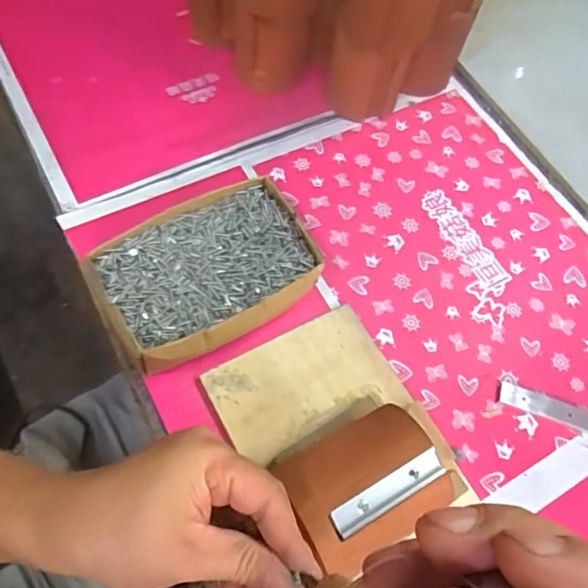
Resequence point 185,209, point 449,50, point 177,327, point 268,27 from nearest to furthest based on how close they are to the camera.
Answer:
1. point 177,327
2. point 185,209
3. point 268,27
4. point 449,50

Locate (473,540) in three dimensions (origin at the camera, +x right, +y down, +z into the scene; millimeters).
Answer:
(44, 61, 130)

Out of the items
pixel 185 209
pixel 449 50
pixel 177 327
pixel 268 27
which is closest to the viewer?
pixel 177 327

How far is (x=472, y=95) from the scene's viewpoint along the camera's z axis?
1.970 ft

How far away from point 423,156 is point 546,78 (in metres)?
0.188

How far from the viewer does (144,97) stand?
0.563 metres

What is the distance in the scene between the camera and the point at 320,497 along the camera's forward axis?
1.066 ft

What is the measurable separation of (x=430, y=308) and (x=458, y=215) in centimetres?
10.9

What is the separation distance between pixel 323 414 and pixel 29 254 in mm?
1006

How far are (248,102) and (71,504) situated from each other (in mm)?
440

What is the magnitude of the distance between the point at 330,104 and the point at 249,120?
0.090m

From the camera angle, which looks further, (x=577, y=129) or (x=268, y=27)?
(x=577, y=129)

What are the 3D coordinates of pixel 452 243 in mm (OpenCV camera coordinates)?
(154, -49, 512)

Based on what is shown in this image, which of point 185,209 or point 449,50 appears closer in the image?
point 185,209

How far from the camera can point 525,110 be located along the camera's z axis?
59.4cm

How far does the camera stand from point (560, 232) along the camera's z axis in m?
0.521

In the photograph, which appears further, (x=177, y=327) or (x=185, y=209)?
(x=185, y=209)

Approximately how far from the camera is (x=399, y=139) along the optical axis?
1.850 ft

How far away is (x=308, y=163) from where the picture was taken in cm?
54.1

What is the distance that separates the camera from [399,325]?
471mm

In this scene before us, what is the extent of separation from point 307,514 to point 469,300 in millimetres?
263

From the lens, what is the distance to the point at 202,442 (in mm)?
274

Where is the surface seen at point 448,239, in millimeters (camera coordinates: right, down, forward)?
(151, -53, 514)
